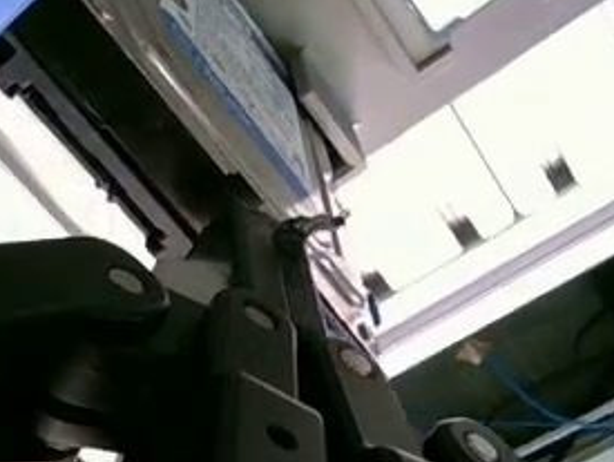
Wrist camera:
Camera distance of the spot at pixel (150, 373)?
107 millimetres
depth of the spot at pixel (447, 304)
370 millimetres
Quick check: how far is the spot at pixel (150, 373) from the spot at pixel (83, 68)?
66 millimetres
